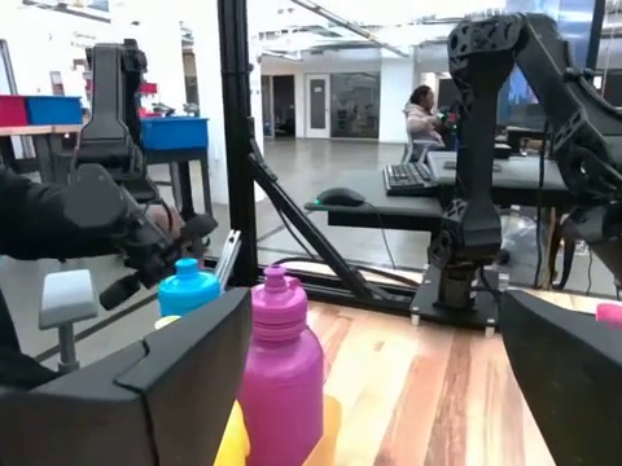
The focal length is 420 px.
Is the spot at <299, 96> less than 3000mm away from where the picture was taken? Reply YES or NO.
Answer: NO
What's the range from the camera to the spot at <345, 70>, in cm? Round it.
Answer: approximately 497cm
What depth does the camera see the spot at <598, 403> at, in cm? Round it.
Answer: approximately 7cm
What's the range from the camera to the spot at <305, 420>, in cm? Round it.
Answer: approximately 32cm
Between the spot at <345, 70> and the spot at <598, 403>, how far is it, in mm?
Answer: approximately 5295mm
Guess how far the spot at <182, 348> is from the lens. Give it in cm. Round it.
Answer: approximately 7cm
